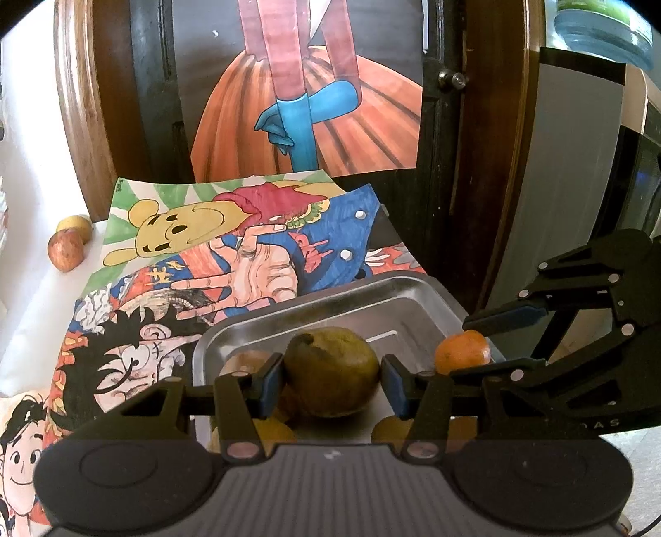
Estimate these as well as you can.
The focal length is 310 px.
Operator: Tell me how wide the brownish-green oval fruit @ (331, 366) is. Tell me briefly.
Robot: In reality, the brownish-green oval fruit @ (331, 366) is 4.4 cm wide.
